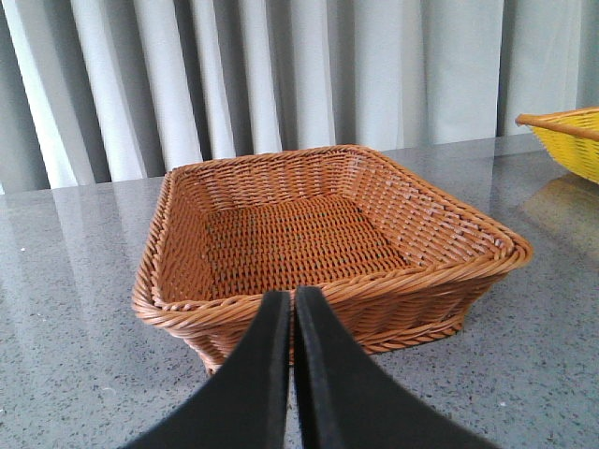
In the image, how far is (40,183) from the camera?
741 mm

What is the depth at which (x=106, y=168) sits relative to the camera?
2.508 feet

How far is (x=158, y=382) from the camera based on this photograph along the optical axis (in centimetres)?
28.8

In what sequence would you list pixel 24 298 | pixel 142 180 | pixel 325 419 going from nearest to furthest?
pixel 325 419
pixel 24 298
pixel 142 180

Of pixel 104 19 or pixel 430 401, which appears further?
pixel 104 19

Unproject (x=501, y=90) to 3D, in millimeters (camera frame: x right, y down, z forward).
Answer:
(342, -193, 787)

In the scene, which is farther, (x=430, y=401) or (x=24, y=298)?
(x=24, y=298)

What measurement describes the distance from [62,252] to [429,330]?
0.386 meters

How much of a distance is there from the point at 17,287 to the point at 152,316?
0.261 meters

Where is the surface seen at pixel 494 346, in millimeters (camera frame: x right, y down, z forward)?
(126, 92, 299)

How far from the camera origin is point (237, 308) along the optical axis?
0.236 metres

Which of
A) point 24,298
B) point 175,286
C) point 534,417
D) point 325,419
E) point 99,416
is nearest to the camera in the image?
point 325,419

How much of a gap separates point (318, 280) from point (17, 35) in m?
0.566

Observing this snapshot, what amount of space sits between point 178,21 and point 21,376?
21.23 inches

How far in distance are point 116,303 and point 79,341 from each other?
0.051 meters

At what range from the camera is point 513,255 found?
0.894 feet

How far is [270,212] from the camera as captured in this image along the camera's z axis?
51.8 cm

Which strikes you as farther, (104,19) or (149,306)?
(104,19)

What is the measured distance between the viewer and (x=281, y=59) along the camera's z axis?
2.379ft

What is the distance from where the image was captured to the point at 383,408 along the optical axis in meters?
0.065

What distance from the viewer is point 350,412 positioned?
64mm

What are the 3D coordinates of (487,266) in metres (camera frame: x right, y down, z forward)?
(0.107, 0.036, 0.264)

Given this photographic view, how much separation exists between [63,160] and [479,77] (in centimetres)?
68.2
